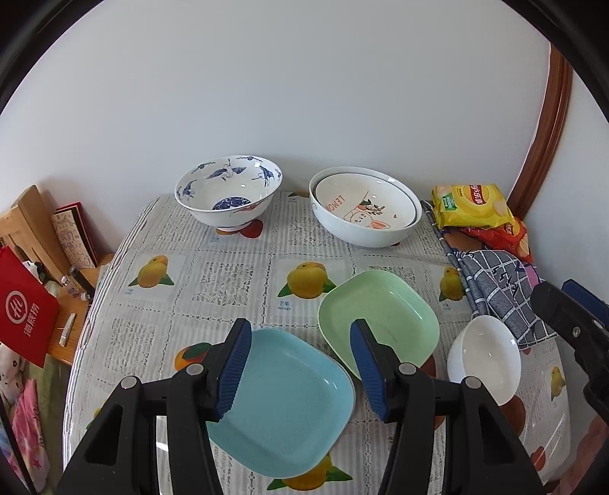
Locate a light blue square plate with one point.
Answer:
(289, 411)

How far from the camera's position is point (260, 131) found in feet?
1.285

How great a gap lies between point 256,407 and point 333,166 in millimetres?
441

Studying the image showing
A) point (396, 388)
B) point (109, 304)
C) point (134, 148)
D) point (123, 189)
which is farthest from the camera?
point (123, 189)

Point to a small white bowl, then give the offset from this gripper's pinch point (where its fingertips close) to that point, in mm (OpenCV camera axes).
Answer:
[483, 358], offset (259, 97, 105)

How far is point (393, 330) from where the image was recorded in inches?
11.17

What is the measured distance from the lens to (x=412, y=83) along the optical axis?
308 mm

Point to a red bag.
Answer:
(27, 312)

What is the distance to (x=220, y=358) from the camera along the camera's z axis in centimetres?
8.2

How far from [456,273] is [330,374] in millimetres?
286

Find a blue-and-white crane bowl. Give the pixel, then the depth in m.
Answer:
(228, 190), 0.423 m

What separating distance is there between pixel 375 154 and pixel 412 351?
37.8 centimetres

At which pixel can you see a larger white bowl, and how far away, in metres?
(365, 209), 0.425 metres

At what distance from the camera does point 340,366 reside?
0.727 ft

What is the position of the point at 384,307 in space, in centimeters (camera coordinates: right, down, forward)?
(11.6, 5.8, 30.6)

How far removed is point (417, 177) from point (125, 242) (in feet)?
2.076

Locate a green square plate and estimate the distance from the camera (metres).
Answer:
(381, 316), 0.297 metres

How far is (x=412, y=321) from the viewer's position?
11.46 inches

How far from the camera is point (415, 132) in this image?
385mm

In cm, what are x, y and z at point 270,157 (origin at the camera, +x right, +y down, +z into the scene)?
(-6.2, -21.6, 43.2)

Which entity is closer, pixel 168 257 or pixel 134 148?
pixel 168 257

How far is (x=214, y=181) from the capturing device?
0.410 metres

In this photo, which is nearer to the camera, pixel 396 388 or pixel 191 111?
pixel 396 388
